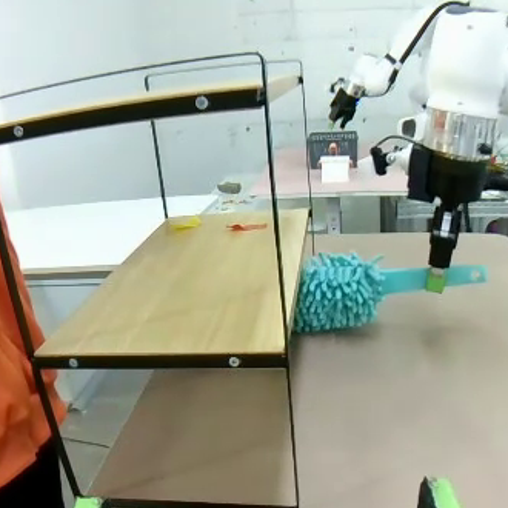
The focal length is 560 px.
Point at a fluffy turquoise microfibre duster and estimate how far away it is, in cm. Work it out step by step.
Pixel: (340, 288)
Opposite edges: (340, 254), (340, 328)
Span in the image = 328 - 254 = 74 px
Physical span ≈ 10.2 cm
Depth = focal length * physical span / span in the image = 560 * 10.2 / 74 = 77.2 cm
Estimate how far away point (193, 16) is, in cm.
319.5
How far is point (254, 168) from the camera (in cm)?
360.5
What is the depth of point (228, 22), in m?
3.20
